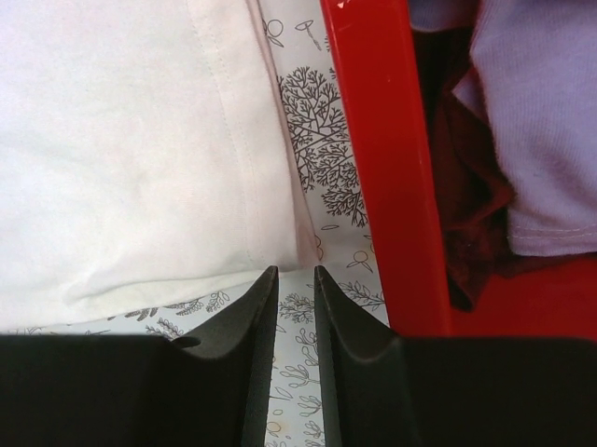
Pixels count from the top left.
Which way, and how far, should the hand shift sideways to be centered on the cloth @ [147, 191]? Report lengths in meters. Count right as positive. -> -0.069
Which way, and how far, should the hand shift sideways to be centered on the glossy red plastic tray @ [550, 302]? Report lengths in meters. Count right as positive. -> 0.088
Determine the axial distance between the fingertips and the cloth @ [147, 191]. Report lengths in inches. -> 1.6
